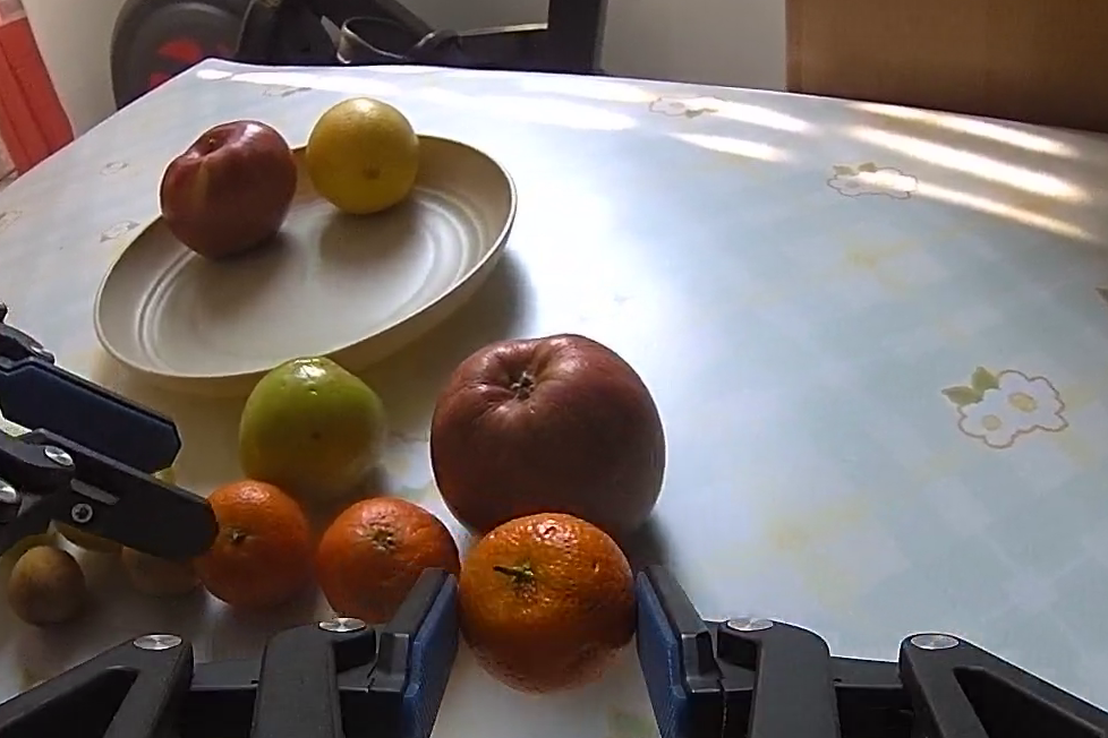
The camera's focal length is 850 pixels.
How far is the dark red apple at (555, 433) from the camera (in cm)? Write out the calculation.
Actual size: about 6.2 cm
Endpoints: (432, 431), (663, 436)
Apparent size = sqrt((663 - 432)^2 + (436 - 431)^2) = 231 px
Distance = focal length * actual size / apparent size = 850 * 6.2 / 231 = 22.8 cm
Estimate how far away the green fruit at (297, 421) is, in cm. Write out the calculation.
Actual size: about 4.5 cm
Endpoints: (247, 401), (378, 455)
Apparent size = sqrt((378 - 247)^2 + (455 - 401)^2) = 142 px
Distance = focal length * actual size / apparent size = 850 * 4.5 / 142 = 26.9 cm
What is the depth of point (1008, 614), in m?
0.206
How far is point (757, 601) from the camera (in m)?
0.225
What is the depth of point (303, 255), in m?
0.389
